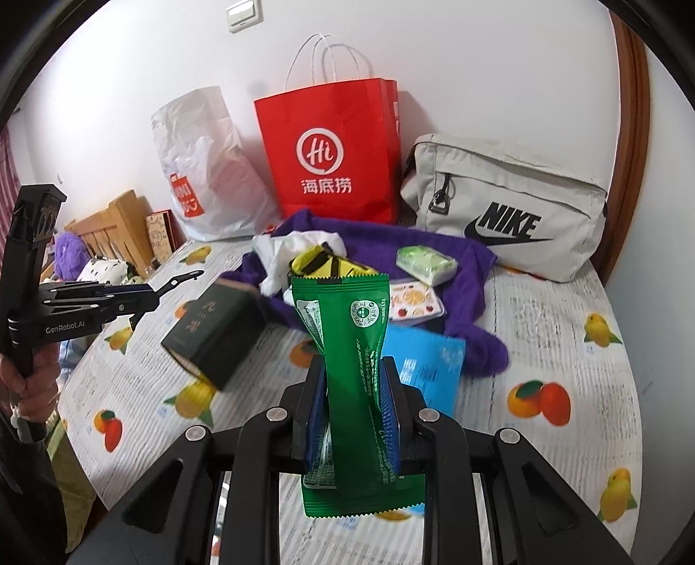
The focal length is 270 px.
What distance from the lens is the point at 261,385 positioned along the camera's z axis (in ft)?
0.899

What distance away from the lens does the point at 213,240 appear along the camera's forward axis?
0.522 m

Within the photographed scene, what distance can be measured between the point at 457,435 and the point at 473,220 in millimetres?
354

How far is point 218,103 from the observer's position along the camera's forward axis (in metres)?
0.346

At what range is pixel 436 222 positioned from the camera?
1.282 feet

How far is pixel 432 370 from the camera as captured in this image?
0.203m

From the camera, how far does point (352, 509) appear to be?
82 millimetres

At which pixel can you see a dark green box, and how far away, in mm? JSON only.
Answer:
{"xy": [213, 335], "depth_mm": 254}

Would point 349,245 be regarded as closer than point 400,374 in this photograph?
No

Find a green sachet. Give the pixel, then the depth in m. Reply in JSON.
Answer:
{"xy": [348, 348], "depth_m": 0.121}

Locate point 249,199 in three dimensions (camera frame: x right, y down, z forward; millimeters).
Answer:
(-204, -189, 473)

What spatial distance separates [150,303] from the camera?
0.182 m

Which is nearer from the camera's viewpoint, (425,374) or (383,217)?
(425,374)

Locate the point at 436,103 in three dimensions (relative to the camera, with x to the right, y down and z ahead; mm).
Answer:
(152, -355, 384)

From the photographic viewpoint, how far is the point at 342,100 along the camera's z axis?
1.083 ft

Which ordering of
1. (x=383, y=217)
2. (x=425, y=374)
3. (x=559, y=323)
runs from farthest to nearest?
1. (x=383, y=217)
2. (x=559, y=323)
3. (x=425, y=374)

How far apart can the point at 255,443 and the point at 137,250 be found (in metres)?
1.101

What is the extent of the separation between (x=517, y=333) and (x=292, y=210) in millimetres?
447

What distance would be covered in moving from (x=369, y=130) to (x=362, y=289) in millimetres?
330
